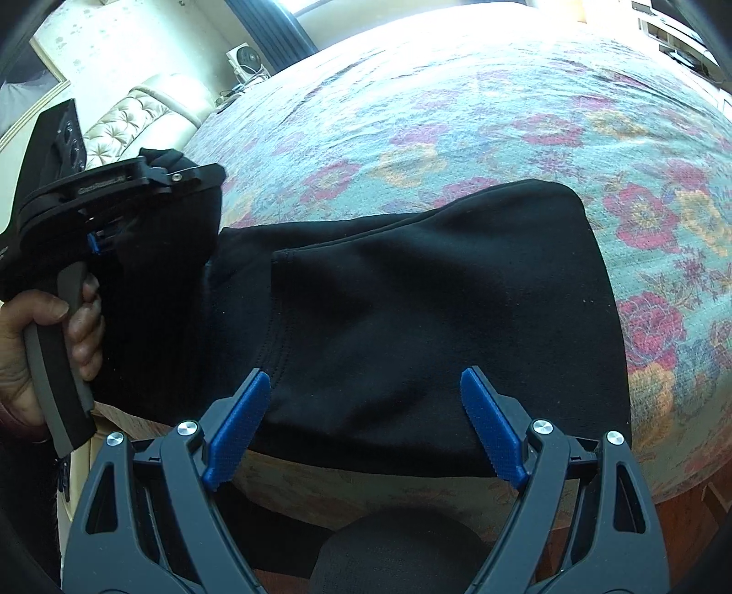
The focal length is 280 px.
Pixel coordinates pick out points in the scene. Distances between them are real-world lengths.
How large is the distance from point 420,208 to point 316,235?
3.64 inches

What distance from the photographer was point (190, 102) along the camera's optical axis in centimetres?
119.5

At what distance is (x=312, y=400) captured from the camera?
0.16m

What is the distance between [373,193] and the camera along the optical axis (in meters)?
0.27

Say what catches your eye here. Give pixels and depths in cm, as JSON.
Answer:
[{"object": "floral bed", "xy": [503, 119], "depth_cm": 24.4}]

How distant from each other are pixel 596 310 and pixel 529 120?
0.24 m

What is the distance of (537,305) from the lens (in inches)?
4.57

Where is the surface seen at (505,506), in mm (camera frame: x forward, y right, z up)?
(121, 85, -132)

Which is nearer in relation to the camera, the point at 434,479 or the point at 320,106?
the point at 434,479

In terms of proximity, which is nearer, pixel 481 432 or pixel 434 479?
pixel 481 432

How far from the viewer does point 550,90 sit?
0.24 metres

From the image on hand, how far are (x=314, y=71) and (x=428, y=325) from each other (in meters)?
1.04

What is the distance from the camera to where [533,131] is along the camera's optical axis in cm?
21.8

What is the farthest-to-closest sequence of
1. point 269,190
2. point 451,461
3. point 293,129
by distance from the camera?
point 293,129 > point 269,190 > point 451,461

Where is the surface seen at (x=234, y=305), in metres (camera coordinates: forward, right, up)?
(0.251, -0.129, -0.011)

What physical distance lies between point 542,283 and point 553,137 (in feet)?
0.68

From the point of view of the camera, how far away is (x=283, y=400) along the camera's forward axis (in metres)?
0.17

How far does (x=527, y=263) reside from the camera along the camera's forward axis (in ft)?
0.40
